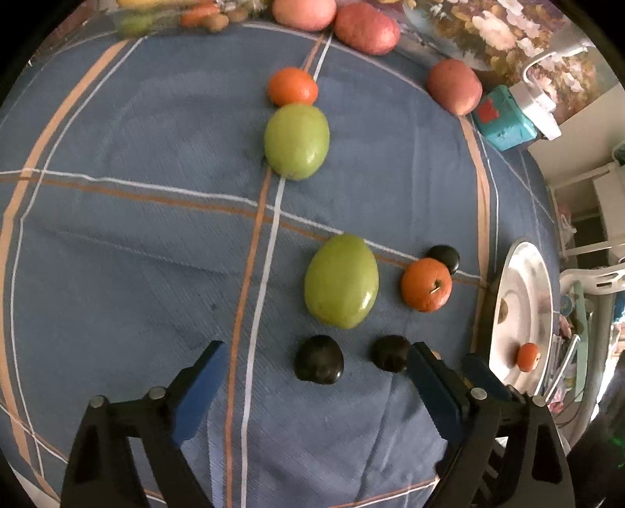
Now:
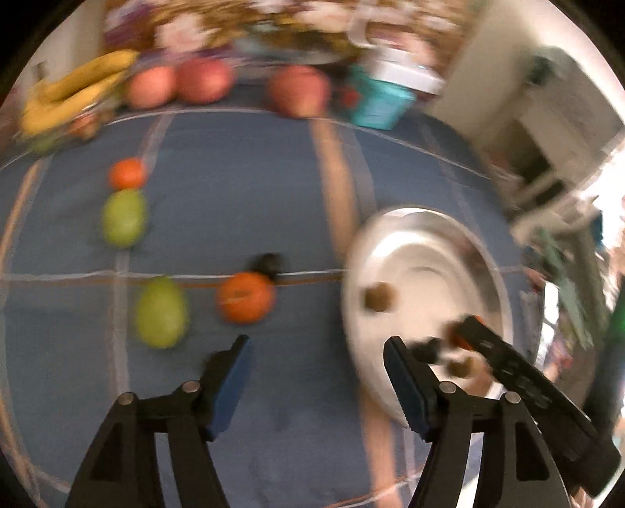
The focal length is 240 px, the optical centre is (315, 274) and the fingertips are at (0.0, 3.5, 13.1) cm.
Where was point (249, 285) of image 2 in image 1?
[445, 276]
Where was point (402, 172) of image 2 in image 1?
[513, 200]
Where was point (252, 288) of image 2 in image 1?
[445, 280]
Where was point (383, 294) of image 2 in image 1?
[503, 309]
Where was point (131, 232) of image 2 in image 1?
[313, 162]
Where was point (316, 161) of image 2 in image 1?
[474, 167]
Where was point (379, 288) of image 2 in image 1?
[504, 304]
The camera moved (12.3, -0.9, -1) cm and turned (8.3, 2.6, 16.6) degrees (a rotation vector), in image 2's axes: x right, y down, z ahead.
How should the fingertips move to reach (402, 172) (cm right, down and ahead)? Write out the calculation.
In image 1: (513, 200)
Lens distortion: too large to triangulate
Depth by eye: about 29.3 cm
Right of the camera: about 11.9 cm
Down from the camera: about -13.9 cm
From the fingertips = (right, down, depth) - fingertips = (11.9, -13.9, 29.3) - (0.0, 3.5, 13.1) = (11.9, -17.4, 16.2) cm
Would the fingertips close on that exact spot? no
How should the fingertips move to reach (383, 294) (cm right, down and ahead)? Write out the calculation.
In image 1: (503, 309)
Lens distortion: too large to triangulate
Depth by eye: about 19.7 cm
Right of the camera = (x - centre x) * depth / focal length = (383 - 315) * 19.7 / 240 = 5.6 cm
Down from the camera = (y - centre y) * depth / focal length = (294 - 274) * 19.7 / 240 = 1.6 cm
From the fingertips = (right, down, depth) - fingertips = (5.6, 1.6, 19.7) - (0.0, 3.5, 13.1) = (5.6, -1.9, 6.6) cm
Would the fingertips close on that exact spot? no
